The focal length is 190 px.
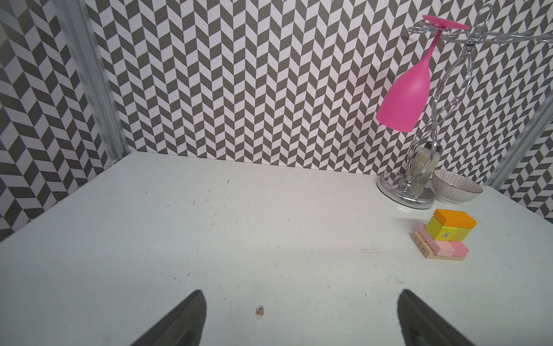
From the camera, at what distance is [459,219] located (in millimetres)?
336

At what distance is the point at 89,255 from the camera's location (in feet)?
0.822

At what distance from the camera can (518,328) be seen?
267mm

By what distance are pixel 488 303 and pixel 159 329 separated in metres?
0.421

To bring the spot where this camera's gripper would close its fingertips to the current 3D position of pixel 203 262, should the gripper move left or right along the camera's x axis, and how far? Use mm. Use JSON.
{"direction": "left", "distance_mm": 131}

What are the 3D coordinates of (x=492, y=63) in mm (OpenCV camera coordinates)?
(523, -326, 528)

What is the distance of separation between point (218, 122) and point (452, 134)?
2.328 ft

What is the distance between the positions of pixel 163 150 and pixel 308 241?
461mm

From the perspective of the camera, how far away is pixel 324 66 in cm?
47.6

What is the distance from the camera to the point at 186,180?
0.416m

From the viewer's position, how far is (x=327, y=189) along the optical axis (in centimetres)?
49.2

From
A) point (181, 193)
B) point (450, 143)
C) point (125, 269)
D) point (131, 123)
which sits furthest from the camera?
point (450, 143)

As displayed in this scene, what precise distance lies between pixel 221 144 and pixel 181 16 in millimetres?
256

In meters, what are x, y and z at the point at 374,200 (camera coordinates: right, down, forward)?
(0.189, 0.025, 0.484)

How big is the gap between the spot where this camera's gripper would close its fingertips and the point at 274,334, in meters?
0.156

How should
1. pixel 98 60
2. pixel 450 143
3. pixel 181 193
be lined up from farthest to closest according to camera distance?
pixel 450 143 → pixel 98 60 → pixel 181 193

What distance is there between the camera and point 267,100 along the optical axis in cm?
49.2

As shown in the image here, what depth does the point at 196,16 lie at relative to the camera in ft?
1.298

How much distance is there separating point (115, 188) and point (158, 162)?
113 millimetres

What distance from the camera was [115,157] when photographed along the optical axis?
1.617 ft

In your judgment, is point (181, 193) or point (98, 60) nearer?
point (181, 193)

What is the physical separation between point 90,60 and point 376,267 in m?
0.660

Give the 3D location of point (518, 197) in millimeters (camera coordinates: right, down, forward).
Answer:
(754, 18, 665)

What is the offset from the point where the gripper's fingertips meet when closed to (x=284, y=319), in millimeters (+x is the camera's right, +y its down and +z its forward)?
(-17, 91, 133)

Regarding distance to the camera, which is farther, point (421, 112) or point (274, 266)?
point (421, 112)

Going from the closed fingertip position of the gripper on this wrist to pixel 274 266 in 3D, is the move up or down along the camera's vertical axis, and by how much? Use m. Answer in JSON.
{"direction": "down", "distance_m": 0.054}
